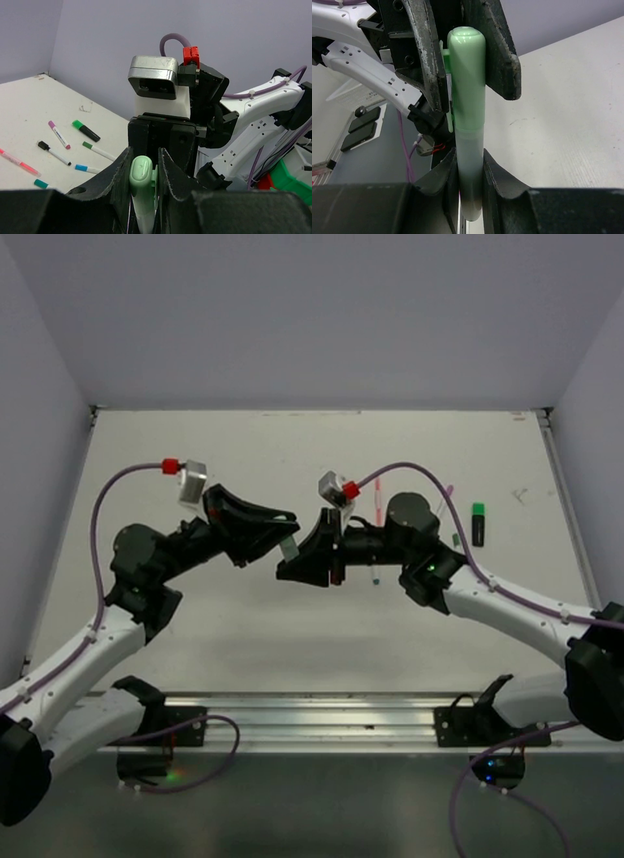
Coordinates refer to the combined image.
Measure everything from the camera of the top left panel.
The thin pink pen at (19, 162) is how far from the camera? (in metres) 0.443 m
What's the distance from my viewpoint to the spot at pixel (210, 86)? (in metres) 0.237 m
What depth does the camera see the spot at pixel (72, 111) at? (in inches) 27.4 in
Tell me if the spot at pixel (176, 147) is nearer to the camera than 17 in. Yes
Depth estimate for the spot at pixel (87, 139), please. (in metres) 0.614 m
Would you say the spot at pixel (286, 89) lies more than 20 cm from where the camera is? Yes
